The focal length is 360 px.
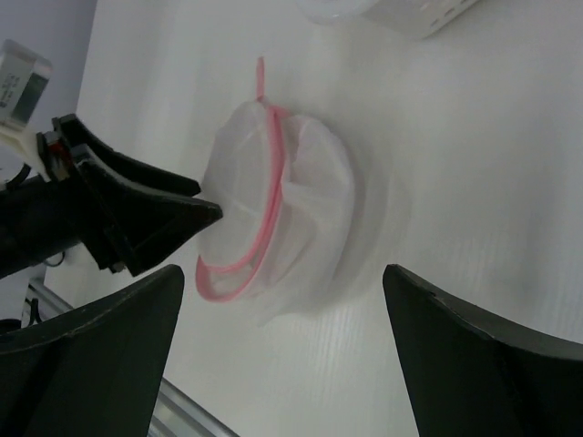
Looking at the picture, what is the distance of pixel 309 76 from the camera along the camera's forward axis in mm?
323

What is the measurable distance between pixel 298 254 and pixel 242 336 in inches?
4.33

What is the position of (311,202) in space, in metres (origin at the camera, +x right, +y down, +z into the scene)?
(0.015, -0.015, 0.276)

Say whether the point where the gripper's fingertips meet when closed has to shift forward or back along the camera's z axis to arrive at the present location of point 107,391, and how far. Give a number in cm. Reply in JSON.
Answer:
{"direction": "back", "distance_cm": 6.2}

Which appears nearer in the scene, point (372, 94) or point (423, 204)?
point (423, 204)

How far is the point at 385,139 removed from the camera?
0.881 ft

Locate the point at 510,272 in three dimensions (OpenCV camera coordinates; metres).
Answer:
(0.129, 0.030, 0.207)

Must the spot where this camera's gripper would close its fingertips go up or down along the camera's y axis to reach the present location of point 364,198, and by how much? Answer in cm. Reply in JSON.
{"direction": "up", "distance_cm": 3.7}

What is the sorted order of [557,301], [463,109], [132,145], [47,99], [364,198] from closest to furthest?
[557,301]
[463,109]
[364,198]
[132,145]
[47,99]

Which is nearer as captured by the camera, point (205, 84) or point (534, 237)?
point (534, 237)

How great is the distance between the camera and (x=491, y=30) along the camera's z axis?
0.754 ft

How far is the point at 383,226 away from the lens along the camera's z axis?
0.857ft

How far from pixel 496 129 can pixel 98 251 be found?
0.277 m

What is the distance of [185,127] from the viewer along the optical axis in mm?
442

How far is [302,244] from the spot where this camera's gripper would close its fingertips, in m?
0.136

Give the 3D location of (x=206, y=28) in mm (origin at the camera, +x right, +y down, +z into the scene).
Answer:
(-106, -240, 440)

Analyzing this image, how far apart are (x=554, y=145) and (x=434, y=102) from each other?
0.258 ft

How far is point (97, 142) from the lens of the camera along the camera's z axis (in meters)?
0.281

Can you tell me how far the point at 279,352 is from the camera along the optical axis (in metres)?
0.308

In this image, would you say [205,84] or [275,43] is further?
[205,84]

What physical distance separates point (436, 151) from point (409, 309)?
0.157 metres

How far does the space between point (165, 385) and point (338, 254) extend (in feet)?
0.914

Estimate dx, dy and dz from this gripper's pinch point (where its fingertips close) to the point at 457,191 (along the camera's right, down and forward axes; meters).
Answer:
(0.112, -0.040, 0.083)

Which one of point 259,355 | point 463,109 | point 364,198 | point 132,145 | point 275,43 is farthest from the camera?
point 132,145

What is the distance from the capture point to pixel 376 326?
0.256m

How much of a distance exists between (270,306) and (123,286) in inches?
11.34

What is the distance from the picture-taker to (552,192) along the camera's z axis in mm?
199
